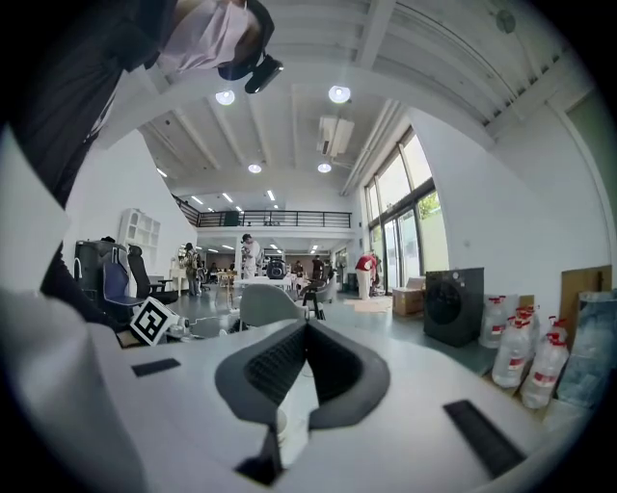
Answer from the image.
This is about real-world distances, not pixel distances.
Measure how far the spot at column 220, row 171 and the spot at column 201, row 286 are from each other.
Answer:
That's roughly 5.53m.
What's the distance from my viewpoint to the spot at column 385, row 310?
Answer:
Roughly 2.88m.
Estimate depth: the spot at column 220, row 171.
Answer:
6.21m or so.
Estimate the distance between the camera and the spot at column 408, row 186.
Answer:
That's 3.47m.
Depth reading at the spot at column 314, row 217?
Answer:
Approximately 6.72m.
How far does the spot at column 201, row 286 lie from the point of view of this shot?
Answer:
The depth is 4.43m.
